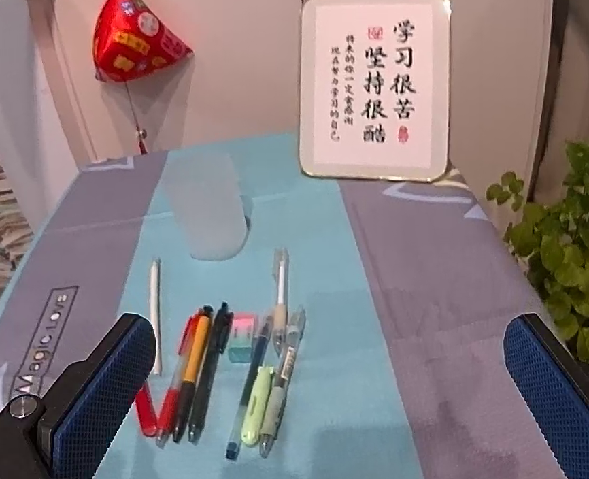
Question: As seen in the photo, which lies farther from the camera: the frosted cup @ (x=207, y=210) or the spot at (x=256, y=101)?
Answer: It's the spot at (x=256, y=101).

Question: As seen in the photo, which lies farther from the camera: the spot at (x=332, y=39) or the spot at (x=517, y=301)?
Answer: It's the spot at (x=332, y=39).

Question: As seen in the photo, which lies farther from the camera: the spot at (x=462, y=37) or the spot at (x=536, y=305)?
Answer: It's the spot at (x=462, y=37).

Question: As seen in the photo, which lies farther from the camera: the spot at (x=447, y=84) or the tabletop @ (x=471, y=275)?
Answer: It's the spot at (x=447, y=84).

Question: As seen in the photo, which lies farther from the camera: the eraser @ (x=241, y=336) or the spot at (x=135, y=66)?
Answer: It's the spot at (x=135, y=66).

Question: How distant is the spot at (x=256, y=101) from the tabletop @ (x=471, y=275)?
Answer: Best guess: 60.2 centimetres.

